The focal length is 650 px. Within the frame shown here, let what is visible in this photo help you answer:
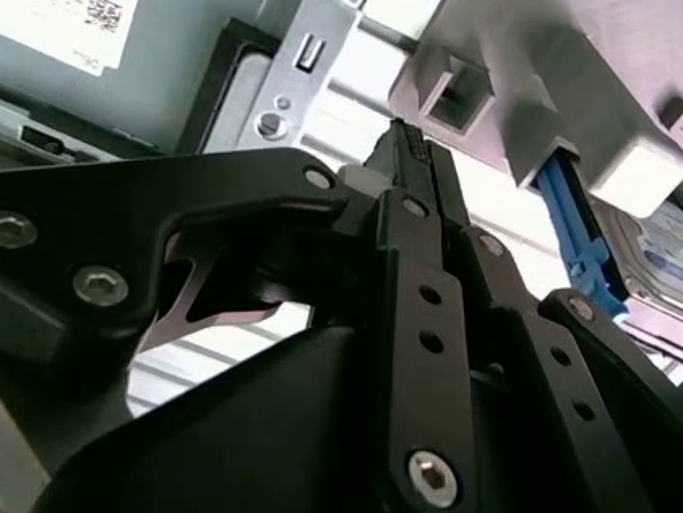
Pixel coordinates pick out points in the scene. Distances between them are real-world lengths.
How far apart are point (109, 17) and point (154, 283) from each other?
143mm

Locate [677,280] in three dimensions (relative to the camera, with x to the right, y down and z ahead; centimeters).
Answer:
(14.6, 1.0, 27.4)

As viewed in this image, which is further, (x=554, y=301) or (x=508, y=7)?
(x=508, y=7)

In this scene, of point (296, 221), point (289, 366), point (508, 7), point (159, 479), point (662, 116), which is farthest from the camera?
point (662, 116)

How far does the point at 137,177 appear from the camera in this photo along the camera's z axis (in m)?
0.096

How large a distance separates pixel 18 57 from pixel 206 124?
65mm

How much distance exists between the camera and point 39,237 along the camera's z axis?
0.261ft

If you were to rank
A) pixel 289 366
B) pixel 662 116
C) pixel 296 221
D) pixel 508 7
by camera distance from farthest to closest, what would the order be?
pixel 662 116 → pixel 508 7 → pixel 296 221 → pixel 289 366

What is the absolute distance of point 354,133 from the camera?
1.249ft

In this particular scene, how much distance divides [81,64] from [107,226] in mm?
139

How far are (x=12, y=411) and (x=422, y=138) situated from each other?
0.114 meters

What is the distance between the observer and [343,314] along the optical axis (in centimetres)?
11.0

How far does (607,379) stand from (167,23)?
158 mm

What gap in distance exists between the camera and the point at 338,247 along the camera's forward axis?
0.115 meters

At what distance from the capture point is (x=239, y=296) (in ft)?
0.370

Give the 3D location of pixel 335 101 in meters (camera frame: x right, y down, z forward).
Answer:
(-0.004, -0.090, 0.369)

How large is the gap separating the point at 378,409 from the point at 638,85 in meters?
0.333

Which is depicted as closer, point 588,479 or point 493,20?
point 588,479

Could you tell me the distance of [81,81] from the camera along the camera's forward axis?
20.5 cm

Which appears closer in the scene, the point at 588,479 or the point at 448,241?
the point at 588,479

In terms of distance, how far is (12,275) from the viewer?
0.241 ft

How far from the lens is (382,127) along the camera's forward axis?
0.377 m

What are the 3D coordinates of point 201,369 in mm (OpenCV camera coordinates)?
(-103, 83, 488)
